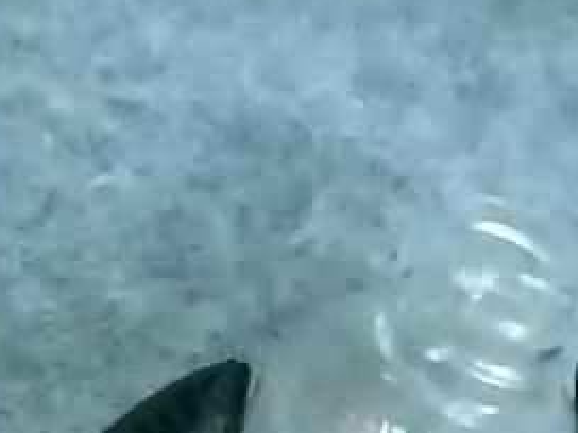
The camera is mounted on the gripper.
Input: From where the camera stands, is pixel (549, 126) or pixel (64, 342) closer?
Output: Pixel (549, 126).
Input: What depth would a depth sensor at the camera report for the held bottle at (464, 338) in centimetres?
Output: 13.3 cm.
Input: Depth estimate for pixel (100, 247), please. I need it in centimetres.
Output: 13.7 cm.
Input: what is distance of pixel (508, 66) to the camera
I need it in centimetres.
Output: 12.2 cm.
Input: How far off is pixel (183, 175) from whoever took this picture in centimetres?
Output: 13.2 cm.
